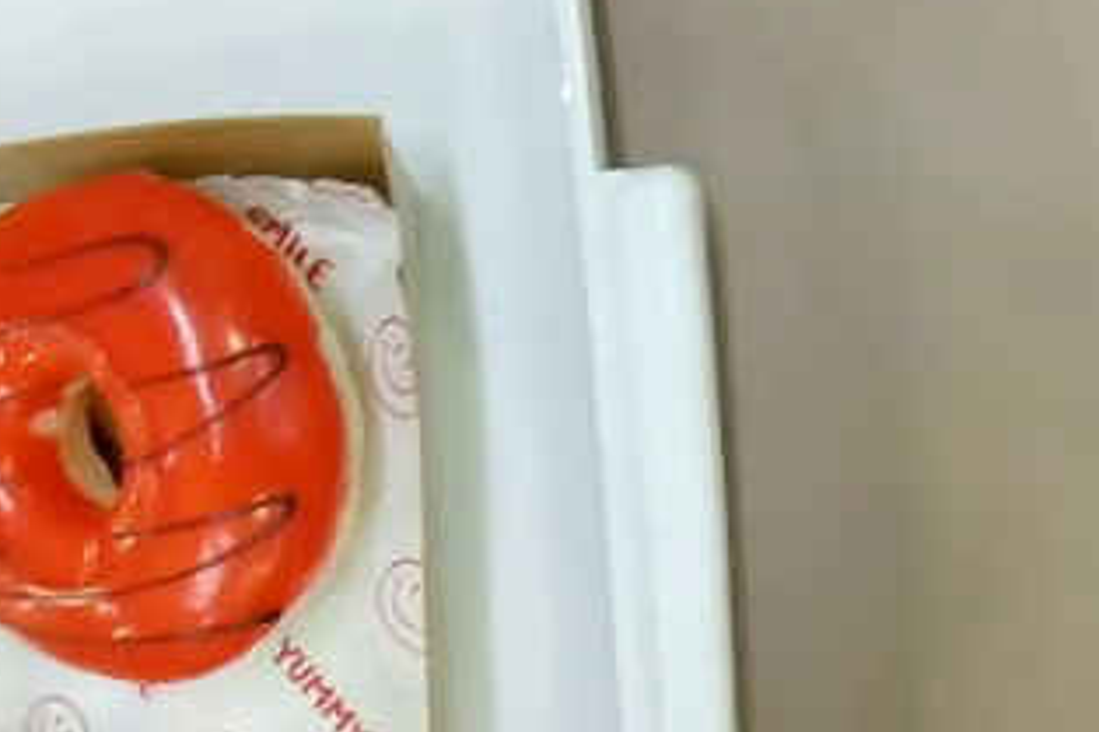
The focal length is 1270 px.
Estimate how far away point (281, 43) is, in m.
0.230
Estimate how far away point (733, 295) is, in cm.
20.8
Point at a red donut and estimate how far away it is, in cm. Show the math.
Pixel: (131, 436)
Endpoints: (15, 206), (239, 654)
Apparent span = √((239 - 15)² + (654 - 206)²) = 501 px
Real span ≈ 8.8 cm
Depth = focal length × real span / apparent span = 1270 × 8.8 / 501 = 22.3 cm
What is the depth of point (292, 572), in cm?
21.4
